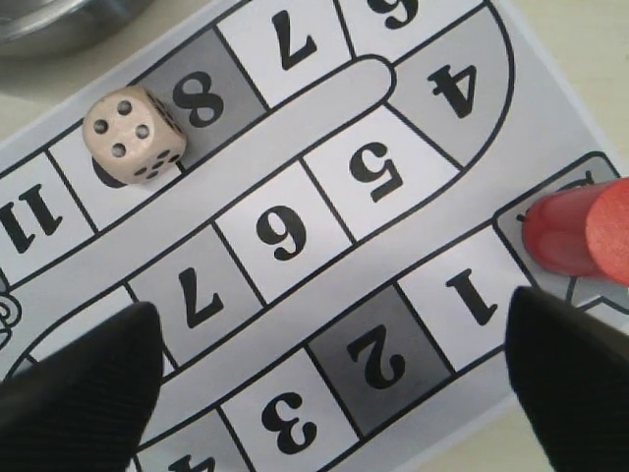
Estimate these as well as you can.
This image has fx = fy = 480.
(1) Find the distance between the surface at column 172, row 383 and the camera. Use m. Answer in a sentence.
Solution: As far as I can tell, the surface at column 172, row 383 is 0.208 m from the camera.
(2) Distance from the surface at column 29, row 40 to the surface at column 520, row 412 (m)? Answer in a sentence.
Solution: Measured point to point, the surface at column 520, row 412 and the surface at column 29, row 40 are 0.238 m apart.
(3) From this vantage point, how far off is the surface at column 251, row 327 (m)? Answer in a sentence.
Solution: The surface at column 251, row 327 sits 0.207 m from the camera.
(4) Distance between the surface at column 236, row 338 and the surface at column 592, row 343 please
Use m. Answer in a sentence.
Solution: The straight-line distance between the surface at column 236, row 338 and the surface at column 592, row 343 is 0.149 m.
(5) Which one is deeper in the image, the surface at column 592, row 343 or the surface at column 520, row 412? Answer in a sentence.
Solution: Of the pair the surface at column 520, row 412 and the surface at column 592, row 343, the one farther out is the surface at column 520, row 412.
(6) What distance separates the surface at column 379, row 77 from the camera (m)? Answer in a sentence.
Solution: Looking through the camera, the surface at column 379, row 77 is about 0.207 m away.
